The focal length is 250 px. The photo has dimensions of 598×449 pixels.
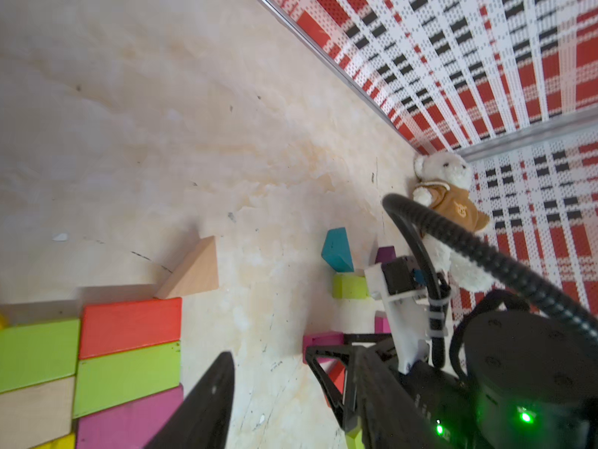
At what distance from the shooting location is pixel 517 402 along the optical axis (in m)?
0.123

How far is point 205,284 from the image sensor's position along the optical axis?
195mm

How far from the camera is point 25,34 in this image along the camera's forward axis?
6.50 inches

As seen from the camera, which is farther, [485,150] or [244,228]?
[485,150]

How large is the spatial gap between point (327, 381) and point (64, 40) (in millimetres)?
344

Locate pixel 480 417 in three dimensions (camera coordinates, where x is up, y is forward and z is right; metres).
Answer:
(-0.101, 0.143, 0.101)

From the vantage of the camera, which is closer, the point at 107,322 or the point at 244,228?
the point at 107,322

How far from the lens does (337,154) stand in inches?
16.05

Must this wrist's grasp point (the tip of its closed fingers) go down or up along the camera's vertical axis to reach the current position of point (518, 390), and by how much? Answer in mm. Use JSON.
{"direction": "down", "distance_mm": 27}

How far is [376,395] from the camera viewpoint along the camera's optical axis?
0.247 ft

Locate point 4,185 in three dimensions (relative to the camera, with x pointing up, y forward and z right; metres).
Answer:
(0.022, 0.149, -0.178)

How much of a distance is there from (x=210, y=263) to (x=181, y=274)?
22 millimetres

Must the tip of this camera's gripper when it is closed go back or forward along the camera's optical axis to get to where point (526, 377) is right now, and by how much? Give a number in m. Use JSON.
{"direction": "forward", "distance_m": 0.034}

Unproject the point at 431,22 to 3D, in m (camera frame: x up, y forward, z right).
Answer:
(0.318, 0.424, 0.222)

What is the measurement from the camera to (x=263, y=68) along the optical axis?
31.9 centimetres

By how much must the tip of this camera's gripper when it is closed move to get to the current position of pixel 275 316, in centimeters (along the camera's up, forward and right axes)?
(-4.4, 17.9, -2.4)

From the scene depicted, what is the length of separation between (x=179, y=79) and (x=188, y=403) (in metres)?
0.257

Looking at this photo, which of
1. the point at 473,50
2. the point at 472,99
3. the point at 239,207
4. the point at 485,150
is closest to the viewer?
the point at 239,207

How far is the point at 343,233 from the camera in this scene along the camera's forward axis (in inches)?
13.22

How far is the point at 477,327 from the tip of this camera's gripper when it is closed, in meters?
0.132

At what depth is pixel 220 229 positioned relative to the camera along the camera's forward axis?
0.800 feet

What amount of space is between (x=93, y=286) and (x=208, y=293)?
0.274 ft

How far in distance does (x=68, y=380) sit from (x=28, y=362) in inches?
0.89

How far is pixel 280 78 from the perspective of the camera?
33.8 cm

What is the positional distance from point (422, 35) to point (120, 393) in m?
0.604

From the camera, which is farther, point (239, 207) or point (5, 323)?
point (239, 207)

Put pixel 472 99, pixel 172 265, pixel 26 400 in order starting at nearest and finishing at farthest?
pixel 26 400 → pixel 172 265 → pixel 472 99
